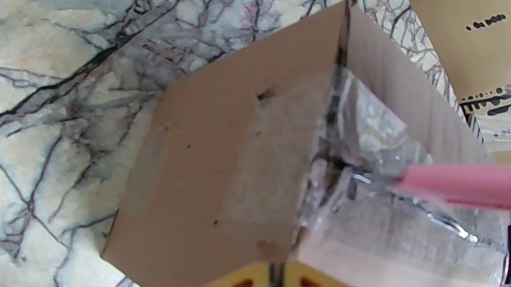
Q1. Does a leftward nudge carry the pink cutter toward the centre or away from the centre of the image?
Options: toward the centre | away from the centre
A1. toward the centre

Q2. In a list sorted by increasing x-coordinate, would an object exactly at the image centre come before or after the pink cutter?
Options: after | before
A2. before

